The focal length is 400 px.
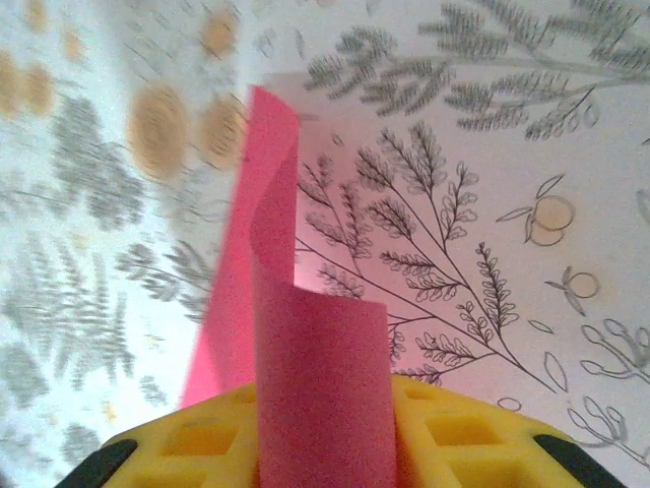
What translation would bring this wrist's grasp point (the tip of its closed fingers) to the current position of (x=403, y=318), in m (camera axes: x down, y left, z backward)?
(-0.011, -0.024, -0.038)

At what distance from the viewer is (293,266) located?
0.476 ft

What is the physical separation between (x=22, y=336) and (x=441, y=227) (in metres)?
0.307

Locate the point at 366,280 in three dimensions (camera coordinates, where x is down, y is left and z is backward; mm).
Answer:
(12, -13, -136)

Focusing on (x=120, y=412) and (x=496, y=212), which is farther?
(x=120, y=412)

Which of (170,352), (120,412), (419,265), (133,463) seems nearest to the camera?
(133,463)

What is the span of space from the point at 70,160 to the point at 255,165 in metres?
0.132

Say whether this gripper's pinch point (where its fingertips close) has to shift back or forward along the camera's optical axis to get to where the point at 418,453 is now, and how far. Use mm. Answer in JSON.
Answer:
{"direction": "back", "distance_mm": 34}

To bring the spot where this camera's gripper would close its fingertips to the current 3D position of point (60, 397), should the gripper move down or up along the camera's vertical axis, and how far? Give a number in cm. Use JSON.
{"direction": "down", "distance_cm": 6.8}

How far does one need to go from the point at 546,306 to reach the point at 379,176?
0.062 metres

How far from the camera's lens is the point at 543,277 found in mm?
108

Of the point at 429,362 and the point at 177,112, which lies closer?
the point at 429,362

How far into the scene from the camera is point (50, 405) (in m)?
0.274

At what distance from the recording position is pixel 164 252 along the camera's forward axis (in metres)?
0.188

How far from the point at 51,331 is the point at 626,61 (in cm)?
31.8

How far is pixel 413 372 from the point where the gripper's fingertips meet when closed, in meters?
0.048

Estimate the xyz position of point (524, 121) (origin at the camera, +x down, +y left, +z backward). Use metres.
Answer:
(-0.033, -0.053, -0.105)

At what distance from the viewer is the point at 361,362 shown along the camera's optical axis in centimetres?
5.5

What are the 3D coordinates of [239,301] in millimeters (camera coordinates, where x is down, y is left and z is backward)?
(24, 37, -167)

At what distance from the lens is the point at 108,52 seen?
0.187 metres

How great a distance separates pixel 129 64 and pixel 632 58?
0.623 ft

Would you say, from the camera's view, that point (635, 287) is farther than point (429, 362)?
No

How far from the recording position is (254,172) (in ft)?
0.504

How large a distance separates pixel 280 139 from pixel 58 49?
0.508ft

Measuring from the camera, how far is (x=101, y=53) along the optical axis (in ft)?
0.624

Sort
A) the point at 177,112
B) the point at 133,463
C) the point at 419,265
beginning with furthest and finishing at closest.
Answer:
1. the point at 177,112
2. the point at 419,265
3. the point at 133,463

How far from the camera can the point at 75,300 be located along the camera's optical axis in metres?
0.236
